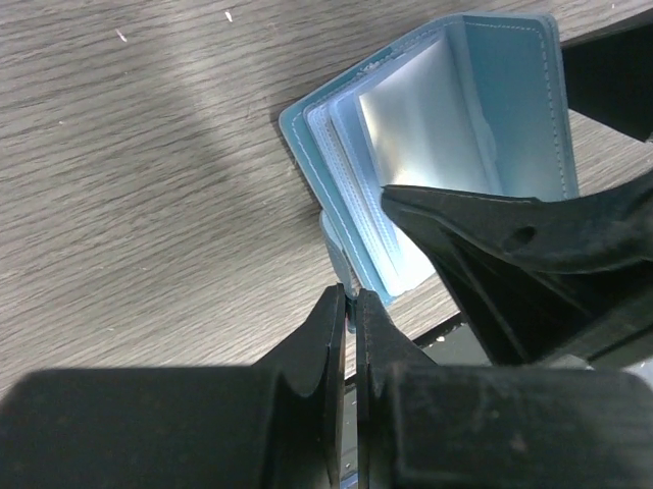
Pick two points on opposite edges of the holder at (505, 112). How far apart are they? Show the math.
True size ≈ 10.3 cm
Edges: (322, 212), (563, 72)
Size in pixels = √((563 - 322)² + (212 - 72)²) = 279 px
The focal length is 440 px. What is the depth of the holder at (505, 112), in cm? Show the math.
Distance from the camera = focal length · true size / size in pixels = 440 · 10.3 / 279 = 16.2 cm
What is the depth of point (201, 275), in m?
0.17
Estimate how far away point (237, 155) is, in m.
0.17
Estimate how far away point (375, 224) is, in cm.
19.0
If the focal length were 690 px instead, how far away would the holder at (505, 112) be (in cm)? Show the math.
Distance from the camera = focal length · true size / size in pixels = 690 · 10.3 / 279 = 25.5 cm
